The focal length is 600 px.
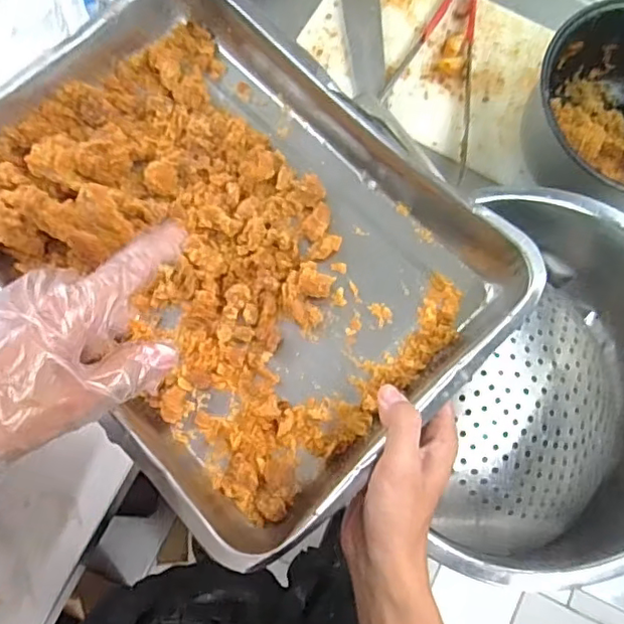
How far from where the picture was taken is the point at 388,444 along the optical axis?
0.36 m

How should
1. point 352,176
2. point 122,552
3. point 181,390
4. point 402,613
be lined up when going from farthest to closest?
point 122,552
point 352,176
point 181,390
point 402,613

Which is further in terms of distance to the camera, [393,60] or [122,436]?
[393,60]

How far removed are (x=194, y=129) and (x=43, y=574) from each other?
0.48 m

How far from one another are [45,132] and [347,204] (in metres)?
0.24

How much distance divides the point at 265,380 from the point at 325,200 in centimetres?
14.6

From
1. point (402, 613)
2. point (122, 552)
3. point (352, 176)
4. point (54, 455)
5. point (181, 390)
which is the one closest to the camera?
point (402, 613)

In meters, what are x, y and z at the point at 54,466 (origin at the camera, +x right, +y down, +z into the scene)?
(-0.273, 0.165, 0.640)

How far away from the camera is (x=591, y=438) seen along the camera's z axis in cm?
52.3

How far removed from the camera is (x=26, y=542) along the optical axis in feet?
2.06

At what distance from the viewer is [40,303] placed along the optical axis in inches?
11.65

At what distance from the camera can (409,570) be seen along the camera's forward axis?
35.9cm

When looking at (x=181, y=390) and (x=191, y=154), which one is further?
(x=191, y=154)

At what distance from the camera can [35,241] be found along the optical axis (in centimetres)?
44.9

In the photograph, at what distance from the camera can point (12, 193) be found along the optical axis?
0.45m

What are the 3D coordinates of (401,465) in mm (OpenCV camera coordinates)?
(53, 91, 350)

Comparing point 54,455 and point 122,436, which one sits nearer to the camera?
point 122,436

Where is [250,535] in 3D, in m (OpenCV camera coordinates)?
(-0.039, 0.144, 0.379)

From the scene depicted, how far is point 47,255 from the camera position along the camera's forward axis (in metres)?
0.46

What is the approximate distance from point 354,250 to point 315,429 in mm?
139

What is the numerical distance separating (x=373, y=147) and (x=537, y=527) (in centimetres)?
36.0

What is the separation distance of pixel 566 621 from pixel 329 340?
1.30 meters

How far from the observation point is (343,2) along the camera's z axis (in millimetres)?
823
